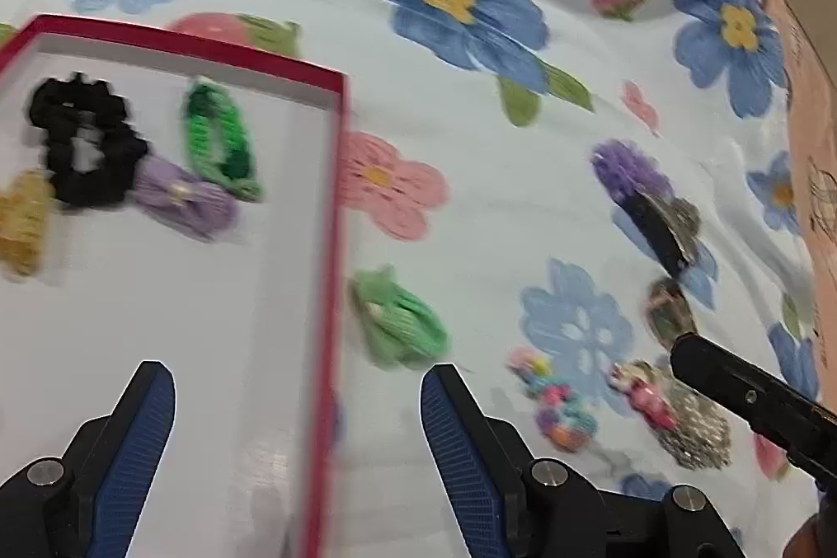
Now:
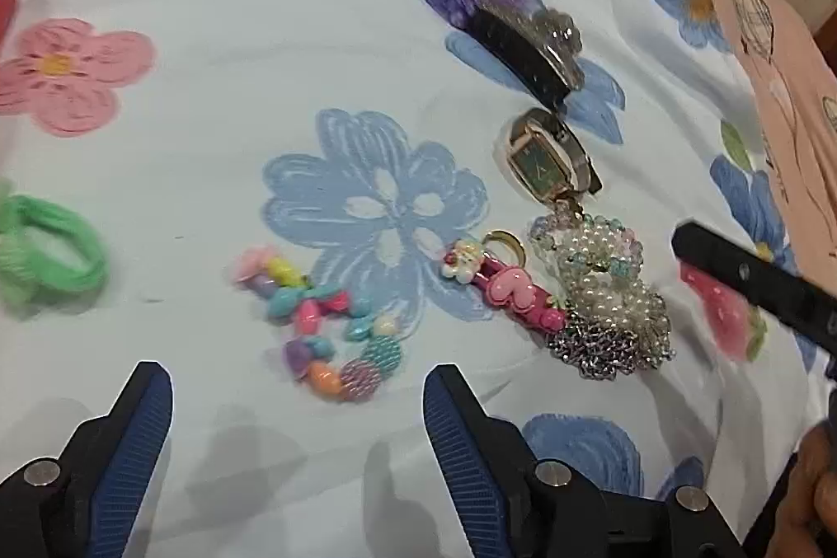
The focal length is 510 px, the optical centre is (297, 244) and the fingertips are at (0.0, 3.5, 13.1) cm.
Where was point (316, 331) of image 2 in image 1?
[554, 404]
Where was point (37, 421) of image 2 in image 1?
[401, 441]
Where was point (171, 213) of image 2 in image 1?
[472, 314]
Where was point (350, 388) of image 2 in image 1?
[572, 443]
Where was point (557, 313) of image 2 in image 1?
[671, 420]
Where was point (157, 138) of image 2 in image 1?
[458, 257]
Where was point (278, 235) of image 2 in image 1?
[529, 341]
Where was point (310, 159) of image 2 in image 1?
[544, 293]
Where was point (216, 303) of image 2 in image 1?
[501, 379]
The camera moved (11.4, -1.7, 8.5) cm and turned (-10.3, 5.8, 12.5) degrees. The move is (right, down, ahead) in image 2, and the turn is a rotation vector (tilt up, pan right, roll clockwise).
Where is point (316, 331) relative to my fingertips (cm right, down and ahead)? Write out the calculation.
In image 1: (554, 404)
Lens distortion: too large to triangulate
Depth by eye ≈ 17.1 cm
Right of the camera = (x - centre x) · depth / focal length = (316 - 297) · 17.1 / 510 = 0.6 cm
Down from the camera = (y - centre y) · depth / focal length = (331 - 244) · 17.1 / 510 = 2.9 cm
From the fingertips = (right, down, depth) - fingertips = (0.6, 2.9, 17.1) - (0.0, 3.5, 13.1) = (0.6, -0.6, 4.0) cm
If I closed now, would that point be between the fingertips? no
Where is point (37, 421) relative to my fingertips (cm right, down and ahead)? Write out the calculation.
In image 1: (401, 441)
Lens distortion: too large to triangulate
Depth by eye ≈ 13.4 cm
Right of the camera ≈ -7.9 cm
Down from the camera ≈ 5.4 cm
From the fingertips = (right, down, depth) - fingertips = (-7.9, 5.4, 13.4) - (0.0, 3.5, 13.1) = (-7.9, 1.9, 0.3) cm
If I closed now, would that point be between the fingertips? no
